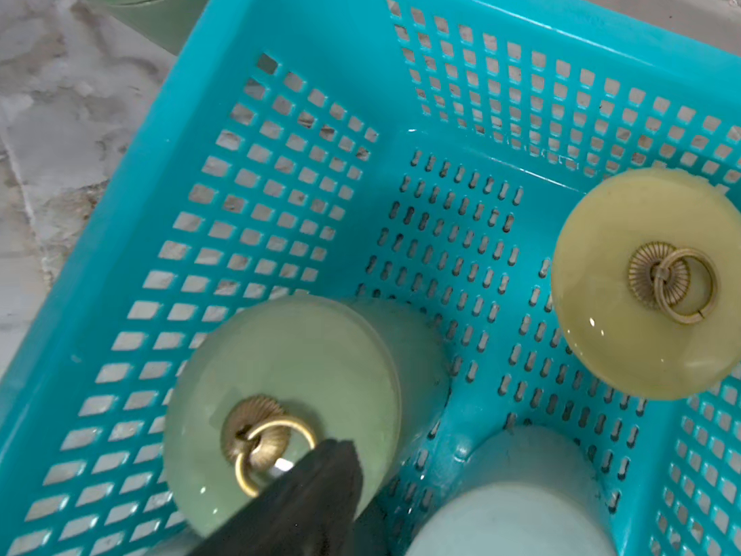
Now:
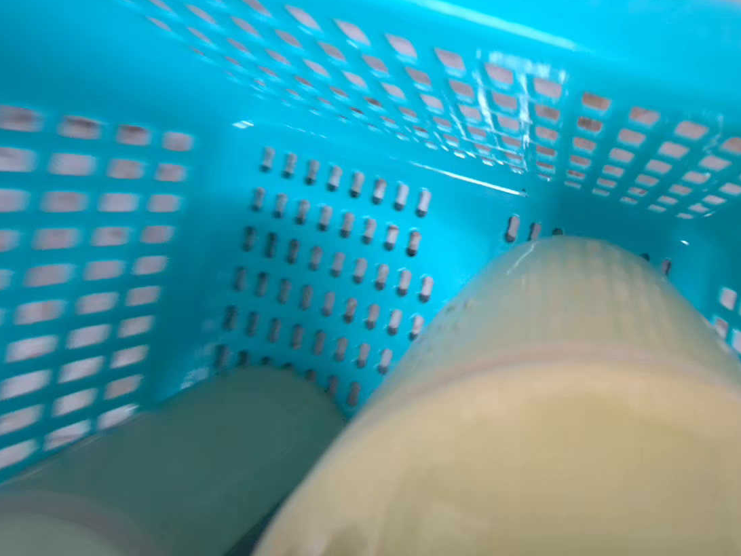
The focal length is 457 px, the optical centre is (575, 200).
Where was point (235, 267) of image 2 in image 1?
[382, 228]
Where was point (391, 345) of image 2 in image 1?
[484, 294]
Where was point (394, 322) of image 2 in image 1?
[488, 278]
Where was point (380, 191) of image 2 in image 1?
[489, 186]
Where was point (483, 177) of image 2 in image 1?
[562, 180]
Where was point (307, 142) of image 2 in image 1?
[445, 148]
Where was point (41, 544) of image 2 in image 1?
[335, 310]
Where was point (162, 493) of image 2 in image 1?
[375, 318]
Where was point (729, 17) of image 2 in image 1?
[731, 60]
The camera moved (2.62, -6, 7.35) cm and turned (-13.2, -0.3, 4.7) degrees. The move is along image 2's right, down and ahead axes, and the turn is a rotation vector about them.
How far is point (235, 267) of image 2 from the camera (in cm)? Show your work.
In image 1: (382, 228)
Lens distortion: small
Corrected for the turn = (382, 228) rotated by (13.2, 0.3, -4.7) degrees = (382, 138)
Shift in x = 382 - 235 = 147 px
Pixels from centre = 382 - 575 = -193 px
Depth = (focal length * move right - pixels from centre * move ahead) / shift = (457 * 2.62 - (-193) * 7.35) / 147 = (1197.34 - (-1418.55)) / 147 = 2615.89 / 147 = 17.8 cm
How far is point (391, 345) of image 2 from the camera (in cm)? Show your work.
In image 1: (484, 294)
Lens distortion: small, but non-square pixels can throw off triangulation
Estimated depth ≈ 18.1 cm
